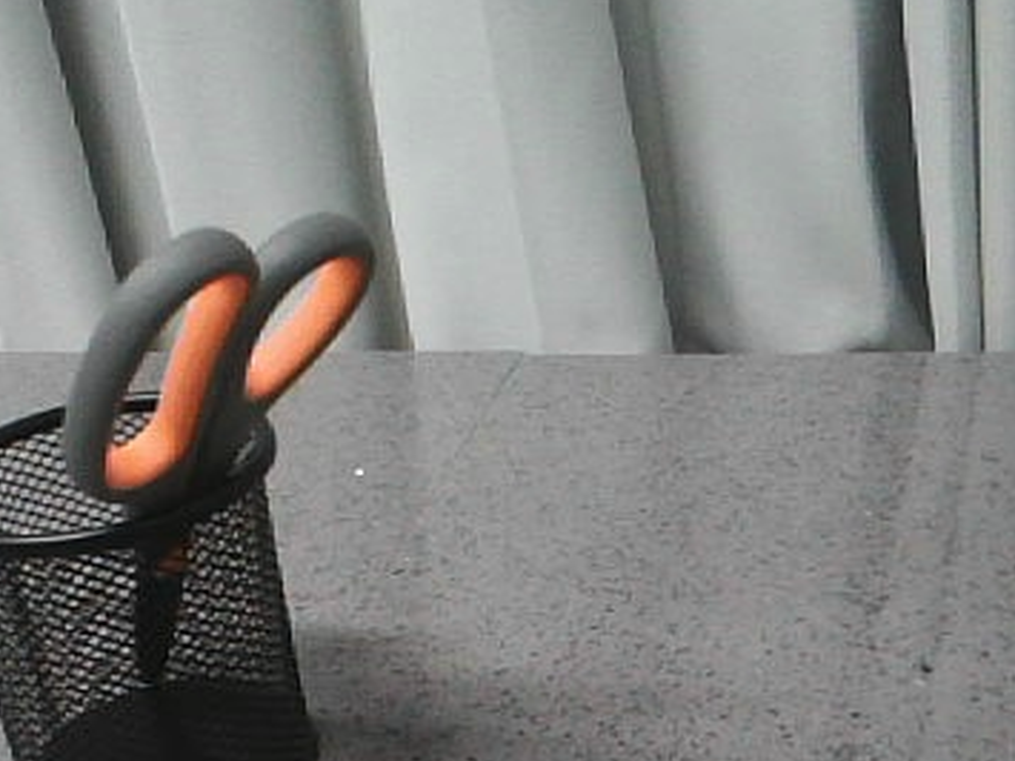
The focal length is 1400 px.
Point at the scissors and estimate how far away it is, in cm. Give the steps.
Pixel: (224, 376)
Opposite edges: (86, 490), (301, 219)
Size in the image = √((301 − 86)² + (490 − 219)²) = 346 px
Real size ≈ 7.3 cm
Depth = focal length × real size / size in the image = 1400 × 7.3 / 346 = 29.5 cm
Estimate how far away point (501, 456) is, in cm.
57.0
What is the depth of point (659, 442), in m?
0.564
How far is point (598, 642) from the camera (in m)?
0.436
